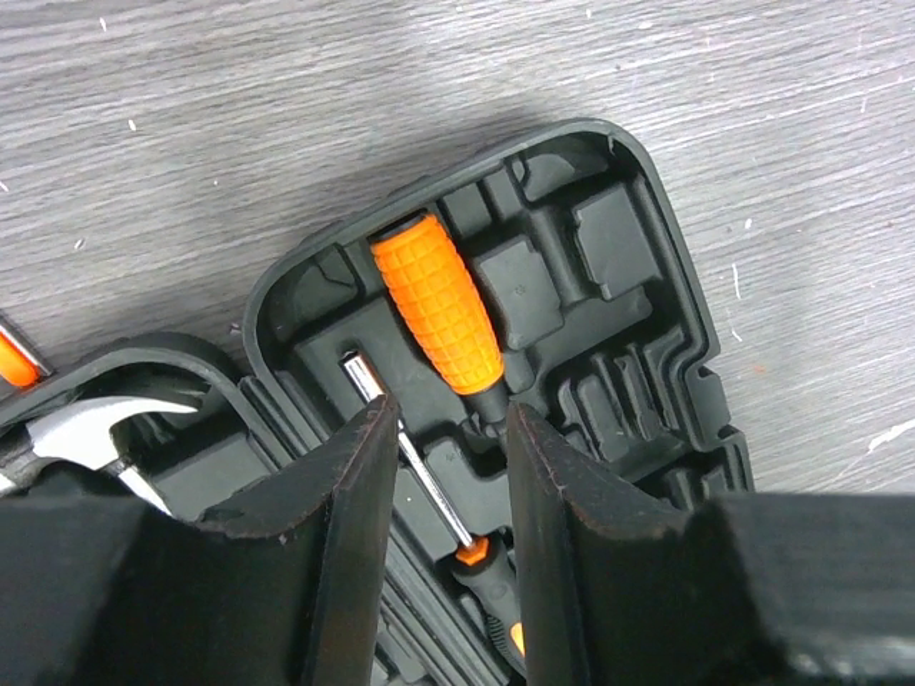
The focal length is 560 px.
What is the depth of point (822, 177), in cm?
23.3
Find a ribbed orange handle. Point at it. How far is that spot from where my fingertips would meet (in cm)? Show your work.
Where the fingertips would meet: pixel (449, 409), depth ≈ 14.9 cm
Ribbed orange handle: pixel (423, 272), depth ≈ 17.9 cm
Ahead = object depth - fingertip depth = 17.9 - 14.9 = 3.0 cm
Right of the fingertips ≈ -0.9 cm
Down from the fingertips ≈ -4.0 cm
Distance = √(ahead² + right² + down²) = √(3.0² + (-0.9)² + (-4.0)²) = 5.1 cm
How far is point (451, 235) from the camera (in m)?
0.196
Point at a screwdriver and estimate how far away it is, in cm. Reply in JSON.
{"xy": [481, 568], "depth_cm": 23.1}
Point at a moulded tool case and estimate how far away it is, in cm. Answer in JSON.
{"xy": [558, 217], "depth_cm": 19.6}
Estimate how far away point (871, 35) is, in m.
0.213
